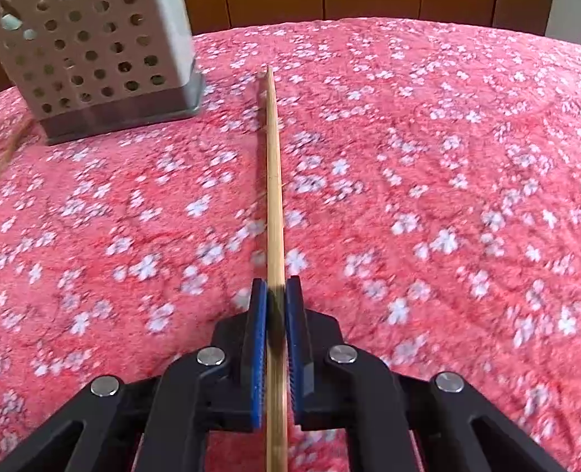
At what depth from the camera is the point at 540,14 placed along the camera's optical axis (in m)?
1.073

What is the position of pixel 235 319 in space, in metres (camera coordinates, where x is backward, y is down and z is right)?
(-0.101, 0.025, -0.016)

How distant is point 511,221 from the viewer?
143 millimetres

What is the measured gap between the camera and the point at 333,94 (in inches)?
8.33

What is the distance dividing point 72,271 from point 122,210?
0.042m

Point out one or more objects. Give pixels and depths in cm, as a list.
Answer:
- perforated utensil holder [93, 29]: 14.7 cm

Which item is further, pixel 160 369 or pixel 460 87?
pixel 460 87

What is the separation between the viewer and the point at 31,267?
0.144m

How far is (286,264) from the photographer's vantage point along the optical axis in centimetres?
14.2

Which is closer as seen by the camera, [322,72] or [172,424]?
[172,424]

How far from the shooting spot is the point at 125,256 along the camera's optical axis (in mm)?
147

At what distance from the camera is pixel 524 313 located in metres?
0.116

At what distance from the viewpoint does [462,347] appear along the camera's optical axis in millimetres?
114

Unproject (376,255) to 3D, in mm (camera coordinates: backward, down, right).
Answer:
(-141, 9, 36)

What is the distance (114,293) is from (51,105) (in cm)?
15.3

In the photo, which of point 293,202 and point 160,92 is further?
point 160,92

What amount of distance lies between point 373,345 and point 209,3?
4.534ft

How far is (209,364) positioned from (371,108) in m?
0.180
